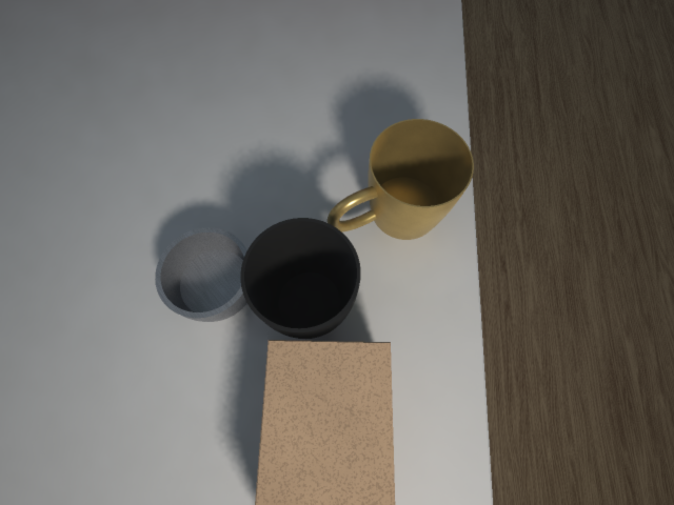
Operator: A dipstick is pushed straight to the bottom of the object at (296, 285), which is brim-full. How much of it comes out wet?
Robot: 8.6 cm
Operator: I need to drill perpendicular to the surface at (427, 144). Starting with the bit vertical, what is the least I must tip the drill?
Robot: 86 deg
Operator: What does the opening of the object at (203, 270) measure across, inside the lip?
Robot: 6.9 cm
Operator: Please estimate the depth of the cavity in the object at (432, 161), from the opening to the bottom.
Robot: 7.6 cm
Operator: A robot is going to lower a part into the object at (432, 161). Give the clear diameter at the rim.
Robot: 7.8 cm
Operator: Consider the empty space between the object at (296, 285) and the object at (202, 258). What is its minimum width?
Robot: 1.1 cm
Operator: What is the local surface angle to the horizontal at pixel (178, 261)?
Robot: 84 deg
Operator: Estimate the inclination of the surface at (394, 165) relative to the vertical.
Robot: 7 deg
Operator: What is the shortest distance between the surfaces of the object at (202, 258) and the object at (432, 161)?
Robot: 7.0 cm
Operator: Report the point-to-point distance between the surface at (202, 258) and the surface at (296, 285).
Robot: 9.1 cm
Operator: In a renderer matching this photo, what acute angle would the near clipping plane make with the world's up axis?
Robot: 69 deg
